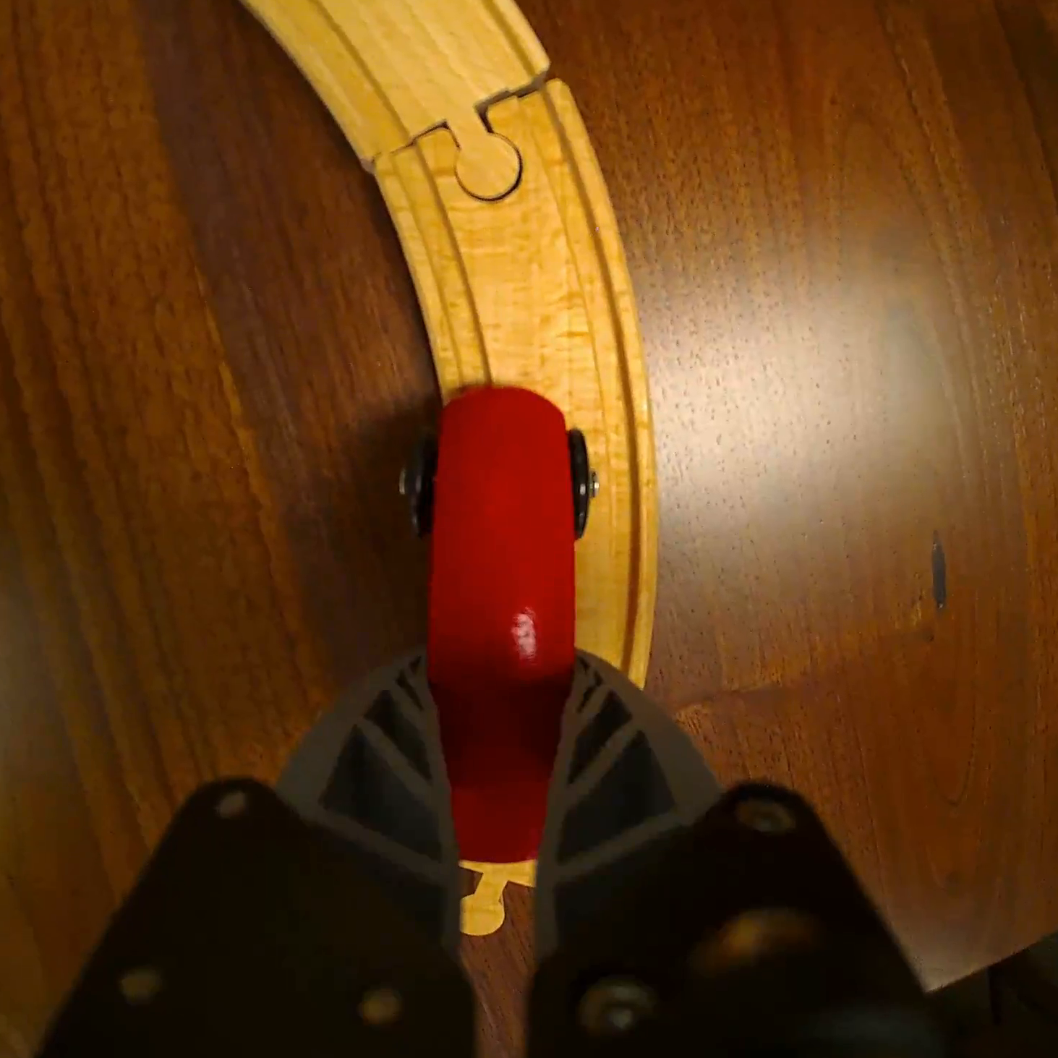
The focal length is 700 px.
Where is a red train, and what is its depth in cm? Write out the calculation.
Location: (497, 557)
Opposite edges: (503, 388), (503, 861)
Span in the image = 861 - 388 = 473 px
Physical span ~ 7.9 cm
Depth = focal length * physical span / span in the image = 700 * 7.9 / 473 = 11.7 cm
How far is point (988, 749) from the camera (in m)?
0.165
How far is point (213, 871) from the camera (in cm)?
6.6
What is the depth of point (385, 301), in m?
0.141
